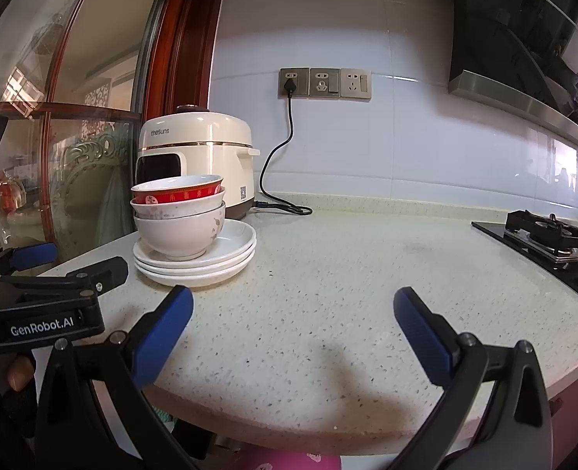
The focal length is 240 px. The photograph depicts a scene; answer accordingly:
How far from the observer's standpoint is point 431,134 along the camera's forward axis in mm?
530

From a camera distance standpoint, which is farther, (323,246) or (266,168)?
(266,168)

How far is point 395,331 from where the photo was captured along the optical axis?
16.8cm

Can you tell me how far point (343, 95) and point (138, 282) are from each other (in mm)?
616

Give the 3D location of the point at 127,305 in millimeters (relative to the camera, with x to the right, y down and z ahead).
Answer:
(-153, 69, 182)

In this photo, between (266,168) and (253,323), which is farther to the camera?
(266,168)

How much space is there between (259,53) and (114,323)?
2.410 ft

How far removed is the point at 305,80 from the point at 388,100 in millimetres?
234

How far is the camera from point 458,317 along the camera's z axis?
0.172m

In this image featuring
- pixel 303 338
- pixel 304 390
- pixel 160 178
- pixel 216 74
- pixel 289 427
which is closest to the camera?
pixel 289 427

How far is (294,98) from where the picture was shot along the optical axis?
0.578m

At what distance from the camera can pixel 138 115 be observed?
0.508 meters

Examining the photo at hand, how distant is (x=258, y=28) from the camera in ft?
1.736

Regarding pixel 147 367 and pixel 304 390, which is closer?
pixel 147 367

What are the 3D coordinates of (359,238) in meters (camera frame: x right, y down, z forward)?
(0.122, 0.006, 0.403)

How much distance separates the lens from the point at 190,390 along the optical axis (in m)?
0.110

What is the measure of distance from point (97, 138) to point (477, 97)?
43.75 inches

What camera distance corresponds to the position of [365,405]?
10.5 cm

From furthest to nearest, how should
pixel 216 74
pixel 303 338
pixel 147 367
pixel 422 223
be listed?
1. pixel 216 74
2. pixel 422 223
3. pixel 303 338
4. pixel 147 367

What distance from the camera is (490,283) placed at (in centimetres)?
22.4

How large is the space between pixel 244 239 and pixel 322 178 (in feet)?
1.325

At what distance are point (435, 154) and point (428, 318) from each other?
0.635 metres

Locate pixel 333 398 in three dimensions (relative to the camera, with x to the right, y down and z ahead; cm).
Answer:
(2.5, 9.4, 11.2)
